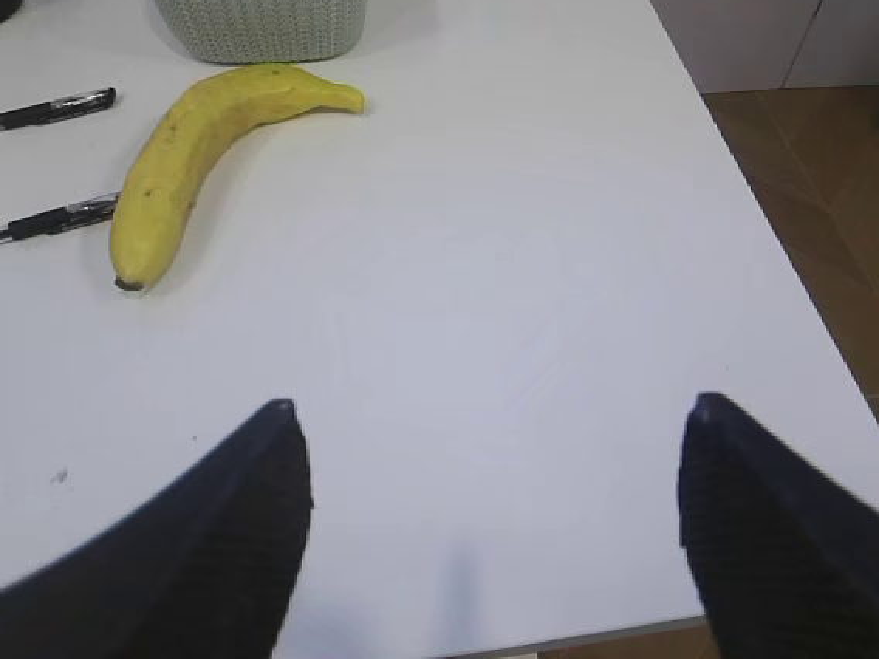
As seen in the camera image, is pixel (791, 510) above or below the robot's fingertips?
Below
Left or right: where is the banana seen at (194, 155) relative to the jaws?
Left
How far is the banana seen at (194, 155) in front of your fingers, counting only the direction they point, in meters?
About 0.323 m
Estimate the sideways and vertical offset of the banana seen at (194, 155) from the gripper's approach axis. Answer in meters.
0.162 m to the left, then 0.053 m down
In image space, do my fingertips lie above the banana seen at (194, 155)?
No
